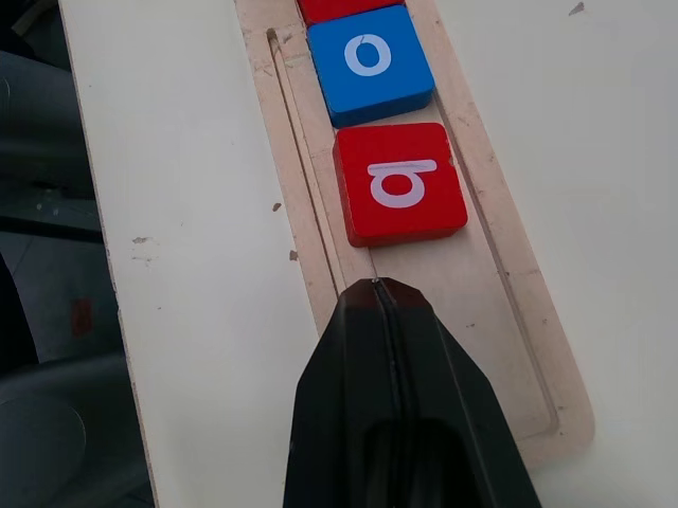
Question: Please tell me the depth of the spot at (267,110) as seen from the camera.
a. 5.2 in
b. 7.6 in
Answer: a

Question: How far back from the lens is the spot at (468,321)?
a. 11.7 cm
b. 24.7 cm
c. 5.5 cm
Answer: a

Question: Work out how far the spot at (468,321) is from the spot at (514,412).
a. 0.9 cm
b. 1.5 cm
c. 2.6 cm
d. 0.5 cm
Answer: c

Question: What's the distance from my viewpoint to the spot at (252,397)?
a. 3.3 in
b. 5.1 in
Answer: b

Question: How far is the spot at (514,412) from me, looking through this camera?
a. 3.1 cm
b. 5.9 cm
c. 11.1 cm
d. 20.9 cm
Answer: c

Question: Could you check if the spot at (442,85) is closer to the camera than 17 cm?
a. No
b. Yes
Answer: b

